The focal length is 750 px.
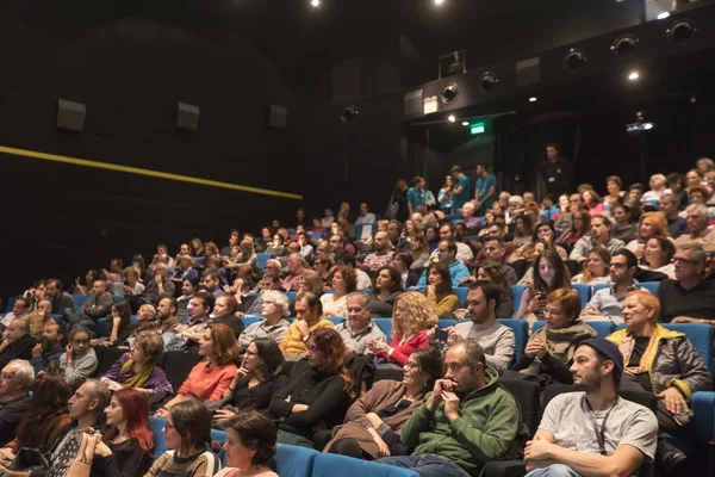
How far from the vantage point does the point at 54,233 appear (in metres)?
8.17

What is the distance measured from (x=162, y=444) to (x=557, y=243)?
10.7 ft

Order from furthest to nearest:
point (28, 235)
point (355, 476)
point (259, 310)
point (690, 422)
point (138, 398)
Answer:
point (28, 235)
point (259, 310)
point (138, 398)
point (690, 422)
point (355, 476)

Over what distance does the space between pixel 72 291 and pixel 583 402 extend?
705cm

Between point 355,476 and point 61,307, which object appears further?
point 61,307

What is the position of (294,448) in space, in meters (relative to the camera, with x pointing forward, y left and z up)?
(2.34, 0.20, -0.66)

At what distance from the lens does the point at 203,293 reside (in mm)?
4691

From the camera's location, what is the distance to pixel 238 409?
327 centimetres

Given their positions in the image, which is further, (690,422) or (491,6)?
(491,6)

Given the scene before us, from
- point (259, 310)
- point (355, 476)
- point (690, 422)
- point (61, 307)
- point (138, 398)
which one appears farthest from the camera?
point (61, 307)

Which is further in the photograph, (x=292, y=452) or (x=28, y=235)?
(x=28, y=235)

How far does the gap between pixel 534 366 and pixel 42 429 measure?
222cm

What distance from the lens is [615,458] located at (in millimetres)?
2051

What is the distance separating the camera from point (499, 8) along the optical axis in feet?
32.3

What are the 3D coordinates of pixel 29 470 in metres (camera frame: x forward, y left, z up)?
(3.18, 1.40, -0.99)

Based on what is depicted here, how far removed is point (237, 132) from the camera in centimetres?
995

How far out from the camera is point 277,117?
1038 cm

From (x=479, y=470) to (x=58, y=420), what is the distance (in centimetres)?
207

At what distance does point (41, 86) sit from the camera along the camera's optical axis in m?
8.02

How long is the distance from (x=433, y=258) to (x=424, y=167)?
5229 millimetres

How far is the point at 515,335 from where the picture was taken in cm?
324

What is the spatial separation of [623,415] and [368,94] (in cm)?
873

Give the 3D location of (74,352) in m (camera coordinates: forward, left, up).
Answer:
(4.53, 1.72, -0.69)
